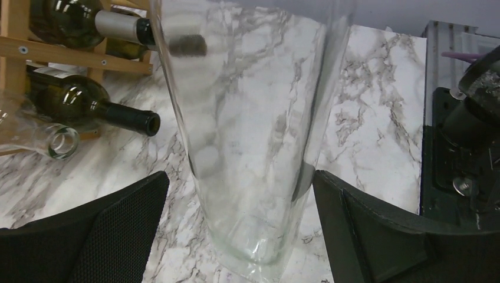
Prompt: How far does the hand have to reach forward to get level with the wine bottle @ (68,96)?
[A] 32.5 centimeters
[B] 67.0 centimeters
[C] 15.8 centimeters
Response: C

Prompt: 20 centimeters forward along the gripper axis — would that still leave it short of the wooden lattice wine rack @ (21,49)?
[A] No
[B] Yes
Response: A

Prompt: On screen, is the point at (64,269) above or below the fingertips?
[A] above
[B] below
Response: B

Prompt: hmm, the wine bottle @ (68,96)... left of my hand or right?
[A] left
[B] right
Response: A

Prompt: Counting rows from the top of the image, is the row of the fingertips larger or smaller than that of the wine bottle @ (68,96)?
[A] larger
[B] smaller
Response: A

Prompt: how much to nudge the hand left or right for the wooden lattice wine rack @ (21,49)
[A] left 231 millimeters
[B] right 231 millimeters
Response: A

